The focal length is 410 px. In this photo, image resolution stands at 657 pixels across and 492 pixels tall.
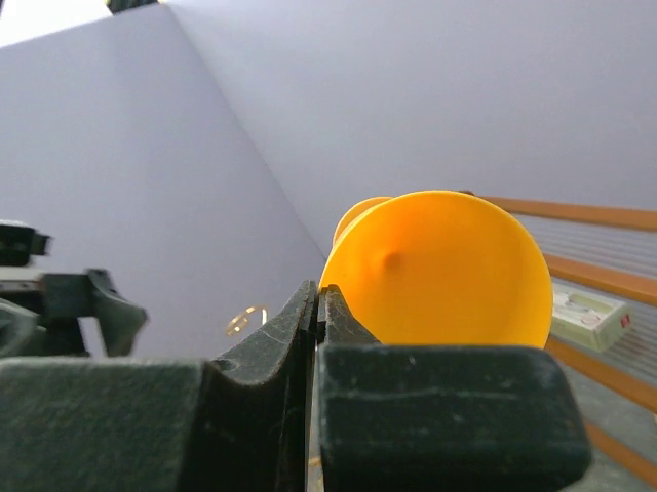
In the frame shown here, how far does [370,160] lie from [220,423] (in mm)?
814

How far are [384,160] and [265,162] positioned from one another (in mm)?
348

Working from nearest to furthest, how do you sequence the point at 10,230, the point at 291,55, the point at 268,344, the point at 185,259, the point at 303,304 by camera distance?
1. the point at 268,344
2. the point at 303,304
3. the point at 10,230
4. the point at 291,55
5. the point at 185,259

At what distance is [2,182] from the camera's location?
0.668 metres

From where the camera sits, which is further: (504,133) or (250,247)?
(250,247)

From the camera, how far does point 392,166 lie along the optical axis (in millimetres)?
801

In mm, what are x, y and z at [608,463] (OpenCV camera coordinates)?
(323, 262, 474)

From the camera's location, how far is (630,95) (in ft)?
1.695

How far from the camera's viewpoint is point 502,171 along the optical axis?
0.676 m

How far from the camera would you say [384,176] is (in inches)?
32.62

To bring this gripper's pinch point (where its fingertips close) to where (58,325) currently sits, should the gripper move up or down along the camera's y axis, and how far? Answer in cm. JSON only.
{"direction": "down", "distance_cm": 6.1}

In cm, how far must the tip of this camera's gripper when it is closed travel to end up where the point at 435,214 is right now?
5.0

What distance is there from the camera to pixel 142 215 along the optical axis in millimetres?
806

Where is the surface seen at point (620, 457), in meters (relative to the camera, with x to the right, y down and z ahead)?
(0.324, 0.245, 0.456)

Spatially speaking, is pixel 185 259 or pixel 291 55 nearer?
pixel 291 55

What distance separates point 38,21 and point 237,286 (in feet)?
2.870

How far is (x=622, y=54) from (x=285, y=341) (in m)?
0.608

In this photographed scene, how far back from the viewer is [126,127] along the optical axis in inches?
31.81

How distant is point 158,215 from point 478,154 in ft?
2.073

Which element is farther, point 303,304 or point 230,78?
point 230,78

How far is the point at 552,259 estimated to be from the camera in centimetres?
38.1

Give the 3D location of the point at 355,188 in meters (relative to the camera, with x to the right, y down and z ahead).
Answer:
(0.043, -0.121, 0.891)

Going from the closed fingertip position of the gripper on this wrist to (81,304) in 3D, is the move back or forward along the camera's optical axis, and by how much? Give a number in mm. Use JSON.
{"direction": "forward", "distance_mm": 241}

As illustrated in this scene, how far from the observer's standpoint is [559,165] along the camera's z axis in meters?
0.617

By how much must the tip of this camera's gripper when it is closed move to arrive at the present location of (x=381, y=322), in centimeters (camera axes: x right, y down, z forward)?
(2.3, 1.7, 2.4)

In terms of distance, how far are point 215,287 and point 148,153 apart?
314 mm

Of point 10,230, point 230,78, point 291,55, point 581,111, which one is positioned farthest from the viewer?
point 230,78
